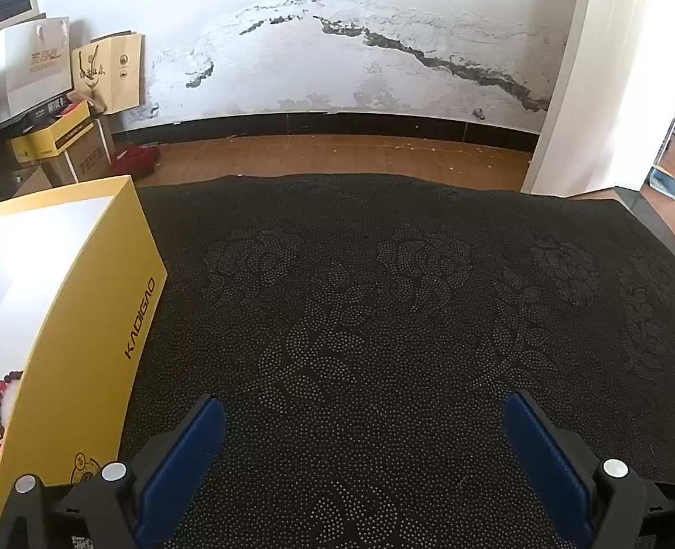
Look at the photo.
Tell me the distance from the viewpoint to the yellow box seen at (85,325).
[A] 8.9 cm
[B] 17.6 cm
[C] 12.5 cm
B
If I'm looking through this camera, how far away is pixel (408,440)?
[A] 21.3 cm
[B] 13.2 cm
A
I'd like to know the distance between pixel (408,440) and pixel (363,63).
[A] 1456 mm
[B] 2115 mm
A
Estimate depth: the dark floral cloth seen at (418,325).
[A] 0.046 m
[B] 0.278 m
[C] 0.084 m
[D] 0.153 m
B
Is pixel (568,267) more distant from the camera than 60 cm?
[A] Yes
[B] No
B
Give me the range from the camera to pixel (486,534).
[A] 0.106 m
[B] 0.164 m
B
